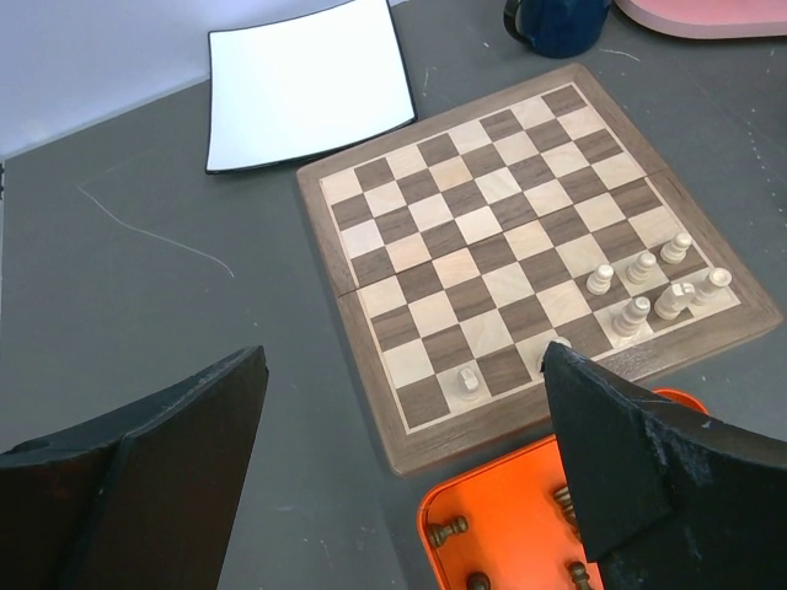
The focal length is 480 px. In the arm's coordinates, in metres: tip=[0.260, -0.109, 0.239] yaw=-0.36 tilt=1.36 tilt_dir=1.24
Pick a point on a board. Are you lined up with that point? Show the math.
Board: pixel (465, 224)
Going straight down, the gripper lands at: (450, 459)
Gap right in the image ≈ 0.021 m
Gap up in the image ≈ 0.182 m
Image right, in the arm's axes = (cos(yaw), sin(yaw)) = (cos(-0.36), sin(-0.36)) = (0.936, -0.352)
Image up, in the arm's axes = (-sin(yaw), cos(yaw)) = (0.352, 0.936)
Move = gap right × image right + gap up × image up = 0.021 × (0.936, -0.352) + 0.182 × (0.352, 0.936) = (0.084, 0.163) m
Target = tip + move = (0.260, -0.109) + (0.084, 0.163) = (0.344, 0.054) m
Length of the move = √(0.084² + 0.163²) = 0.183 m
Lined up (within 0.02 m)? 0.183 ≥ 0.02, so no
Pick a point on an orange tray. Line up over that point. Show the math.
Orange tray: pixel (520, 541)
Going straight down, the gripper lands at: (450, 459)
Gap right in the image ≈ 0.042 m
Gap up in the image ≈ -0.049 m
Image right, in the arm's axes = (cos(yaw), sin(yaw)) = (cos(-0.36), sin(-0.36)) = (0.936, -0.352)
Image up, in the arm's axes = (-sin(yaw), cos(yaw)) = (0.352, 0.936)
Move = gap right × image right + gap up × image up = 0.042 × (0.936, -0.352) + (-0.049) × (0.352, 0.936) = (0.022, -0.061) m
Target = tip + move = (0.260, -0.109) + (0.022, -0.061) = (0.282, -0.170) m
Length of the move = √(0.022² + (-0.061)²) = 0.065 m
Lined up already (within 0.02 m)? 0.065 ≥ 0.02, so no
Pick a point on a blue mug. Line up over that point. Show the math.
Blue mug: pixel (558, 27)
Going straight down, the gripper lands at: (450, 459)
Gap right in the image ≈ 0.125 m
Gap up in the image ≈ 0.387 m
Image right, in the arm's axes = (cos(yaw), sin(yaw)) = (cos(-0.36), sin(-0.36)) = (0.936, -0.352)
Image up, in the arm's axes = (-sin(yaw), cos(yaw)) = (0.352, 0.936)
Move = gap right × image right + gap up × image up = 0.125 × (0.936, -0.352) + 0.387 × (0.352, 0.936) = (0.253, 0.318) m
Target = tip + move = (0.260, -0.109) + (0.253, 0.318) = (0.513, 0.209) m
Length of the move = √(0.253² + 0.318²) = 0.406 m
Lined up already (within 0.02 m)? 0.406 ≥ 0.02, so no
